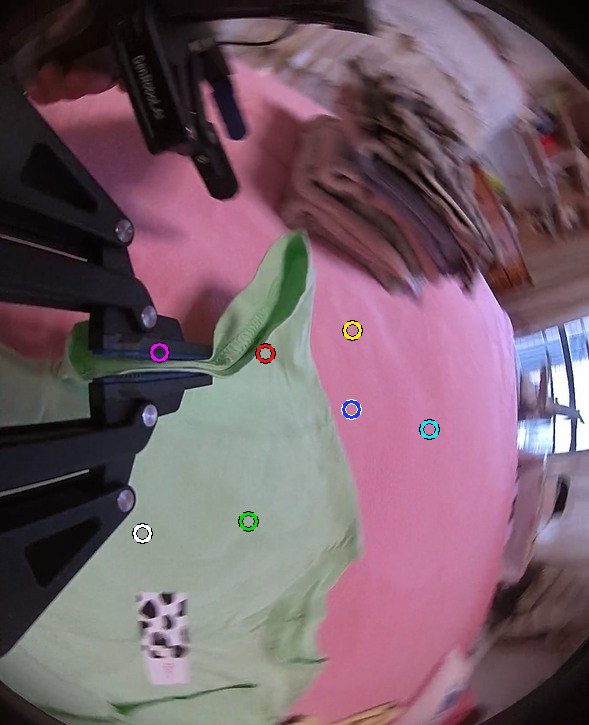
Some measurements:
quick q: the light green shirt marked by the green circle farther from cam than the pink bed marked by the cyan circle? No
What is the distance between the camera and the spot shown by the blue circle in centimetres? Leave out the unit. 24.7
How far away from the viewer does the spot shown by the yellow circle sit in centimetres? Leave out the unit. 26.6
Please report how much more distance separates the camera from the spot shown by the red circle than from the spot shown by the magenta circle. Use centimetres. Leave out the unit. 10.9
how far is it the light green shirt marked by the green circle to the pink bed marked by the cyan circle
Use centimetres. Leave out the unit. 26.9
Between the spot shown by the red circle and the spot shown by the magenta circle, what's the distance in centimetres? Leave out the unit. 11.4
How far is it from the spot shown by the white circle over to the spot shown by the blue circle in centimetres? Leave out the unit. 20.0
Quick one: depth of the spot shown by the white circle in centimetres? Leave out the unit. 13.3
